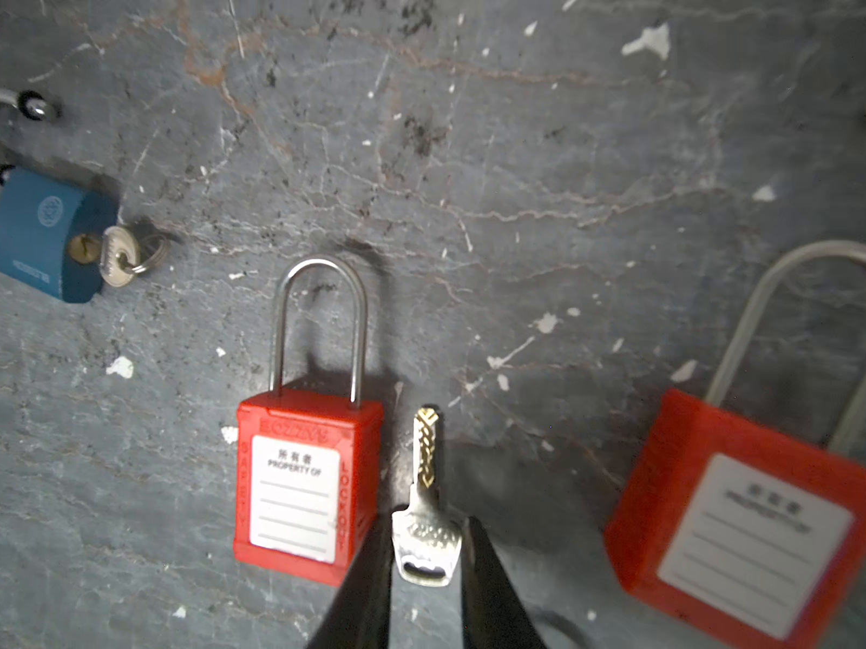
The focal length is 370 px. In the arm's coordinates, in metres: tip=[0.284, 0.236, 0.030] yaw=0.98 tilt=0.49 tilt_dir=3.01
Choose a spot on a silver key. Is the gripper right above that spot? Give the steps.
Silver key: at (427, 506)
Going straight down, the gripper lands at: (432, 502)
Offset right in the image ~ -0.002 m
Offset up in the image ~ -0.001 m
Image right, in the arm's axes = (cos(yaw), sin(yaw)) = (cos(0.98), sin(0.98)) = (0.557, 0.830)
Image up, in the arm's axes = (-sin(yaw), cos(yaw)) = (-0.830, 0.557)
Move = offset right * image right + offset up * image up = -0.002 * (0.557, 0.830) + (-0.001) * (-0.830, 0.557) = (0.000, -0.002) m
Target = tip + move = (0.284, 0.236) + (0.000, -0.002) = (0.284, 0.234) m
Length of the move = sqrt(0.000**2 + (-0.002)**2) = 0.002 m
Lined up (within 0.02 m)? 0.002 < 0.02, so yes
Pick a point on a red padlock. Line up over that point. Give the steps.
Red padlock: at (308, 483)
Going straight down, the gripper lands at: (432, 502)
Offset right in the image ~ -0.033 m
Offset up in the image ~ 0.008 m
Image right, in the arm's axes = (cos(yaw), sin(yaw)) = (cos(0.98), sin(0.98)) = (0.557, 0.830)
Image up, in the arm's axes = (-sin(yaw), cos(yaw)) = (-0.830, 0.557)
Move = offset right * image right + offset up * image up = -0.033 * (0.557, 0.830) + 0.008 * (-0.830, 0.557) = (-0.025, -0.023) m
Target = tip + move = (0.284, 0.236) + (-0.025, -0.023) = (0.259, 0.213) m
Length of the move = sqrt((-0.025)**2 + (-0.023)**2) = 0.034 m
Lined up before moving (within 0.02 m)? 0.034 >= 0.02, so no
